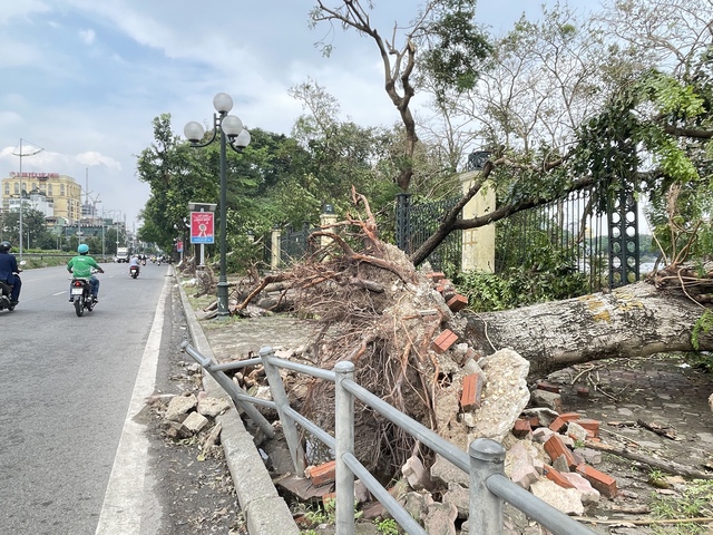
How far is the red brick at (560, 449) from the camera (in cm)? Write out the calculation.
Edges: (548, 437), (573, 470)
True span ≈ 26.1 cm
Span in pixels = √((573 − 548)² + (470 − 437)²) = 41 px
Focal length ≈ 490 px
Distance = focal length × true span ÷ span in pixels = 490 × 26.1 ÷ 41 = 311.9 cm
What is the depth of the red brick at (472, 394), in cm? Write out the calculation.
Edges: (473, 373), (468, 411)
True span ≈ 25.2 cm
Span in pixels = √((473 − 468)² + (411 − 373)²) = 38 px
Distance = focal length × true span ÷ span in pixels = 490 × 25.2 ÷ 38 = 324.9 cm
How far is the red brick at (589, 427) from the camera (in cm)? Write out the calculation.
Edges: (578, 419), (597, 436)
True span ≈ 19.3 cm
Span in pixels = √((597 − 578)² + (436 − 419)²) = 25 px
Distance = focal length × true span ÷ span in pixels = 490 × 19.3 ÷ 25 = 378.3 cm
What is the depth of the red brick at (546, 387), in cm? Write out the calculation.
Edges: (536, 383), (559, 389)
True span ≈ 22.8 cm
Span in pixels = √((559 − 536)² + (389 − 383)²) = 24 px
Distance = focal length × true span ÷ span in pixels = 490 × 22.8 ÷ 24 = 465.5 cm
